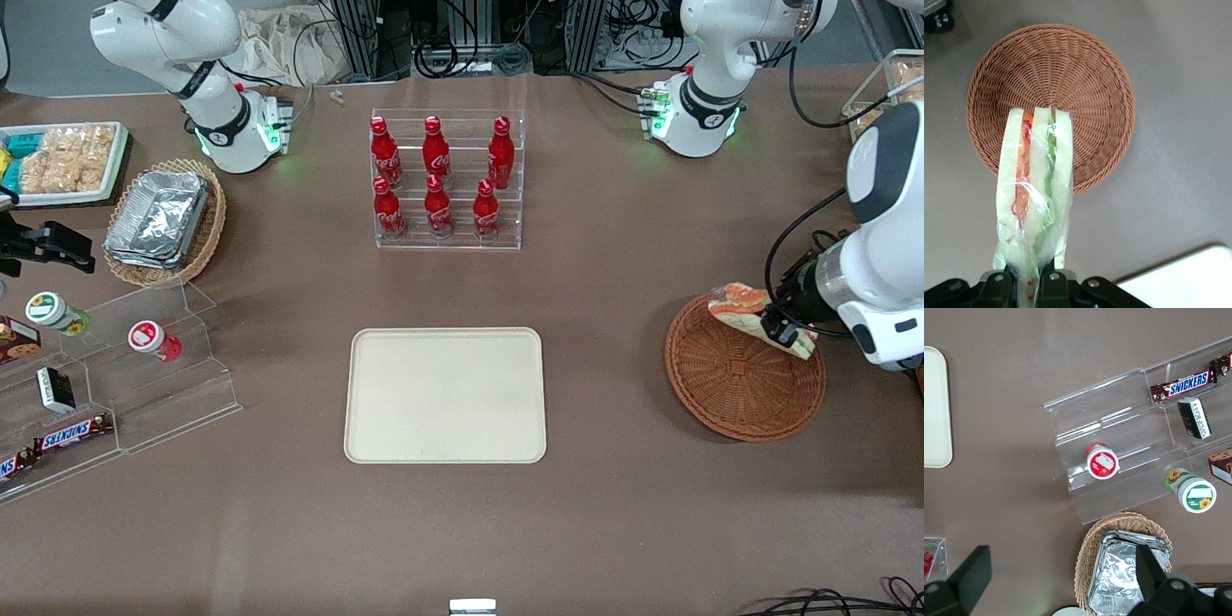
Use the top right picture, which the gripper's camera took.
camera range to the basket seen at (x=1101, y=84) = 44 centimeters
the point at (x=1048, y=289) z-depth = 10 centimeters
depth to the point at (x=1199, y=55) = 44 centimeters
nearer item, the point at (x=1139, y=88) vs the point at (x=1059, y=137) = the point at (x=1059, y=137)
the point at (x=1188, y=101) observed depth = 45 centimeters
the point at (x=1119, y=265) depth (from camera) = 52 centimeters
depth at the point at (x=1012, y=217) = 13 centimeters
